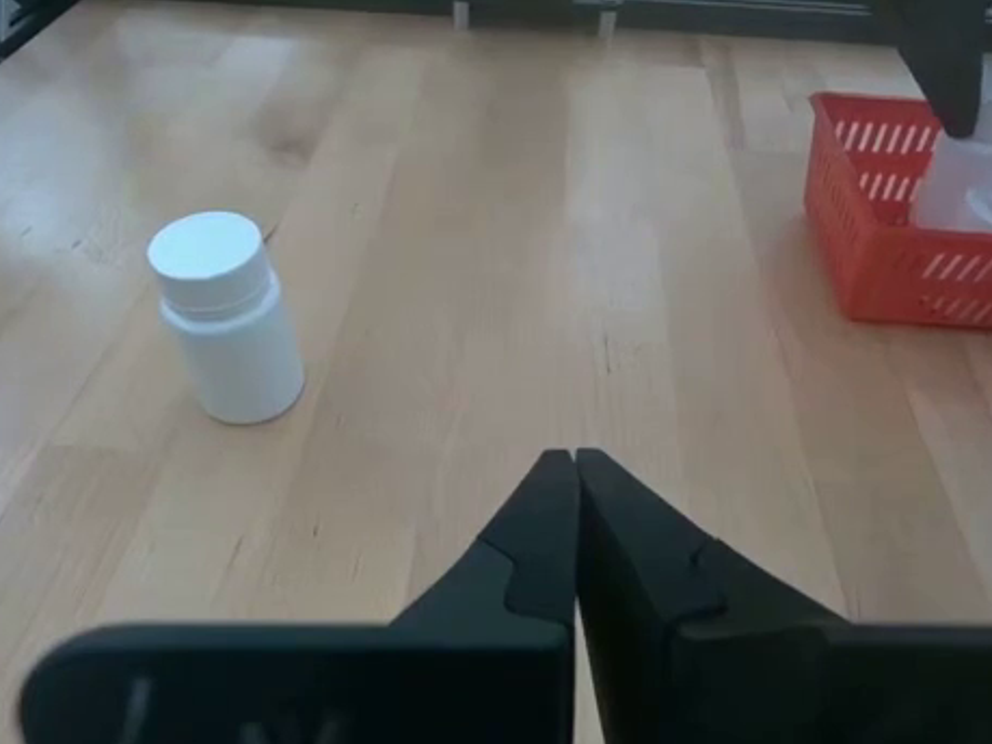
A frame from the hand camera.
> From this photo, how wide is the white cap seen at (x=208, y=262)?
about 3.3 cm
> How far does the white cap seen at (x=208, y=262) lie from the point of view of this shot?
about 22.3 cm
